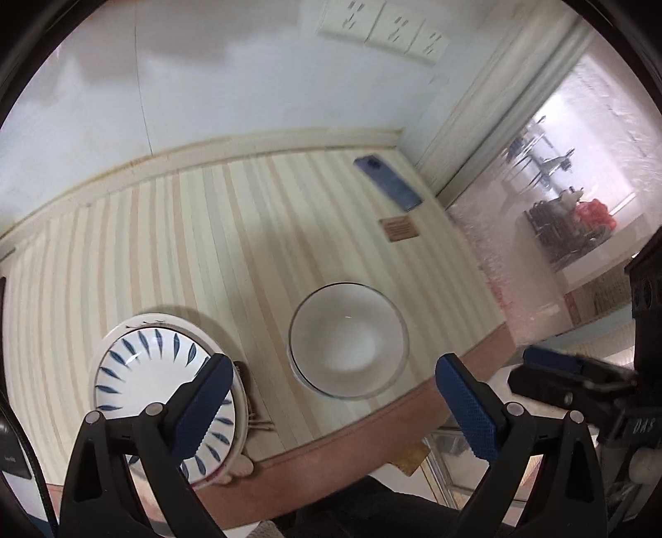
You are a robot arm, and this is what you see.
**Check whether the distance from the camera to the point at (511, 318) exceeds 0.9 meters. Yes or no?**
no

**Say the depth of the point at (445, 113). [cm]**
43.2 centimeters

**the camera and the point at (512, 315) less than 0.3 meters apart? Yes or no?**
no

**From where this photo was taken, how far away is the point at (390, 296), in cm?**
36.9 centimeters

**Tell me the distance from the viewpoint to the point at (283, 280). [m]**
0.336 meters

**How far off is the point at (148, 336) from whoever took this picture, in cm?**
22.3 centimeters

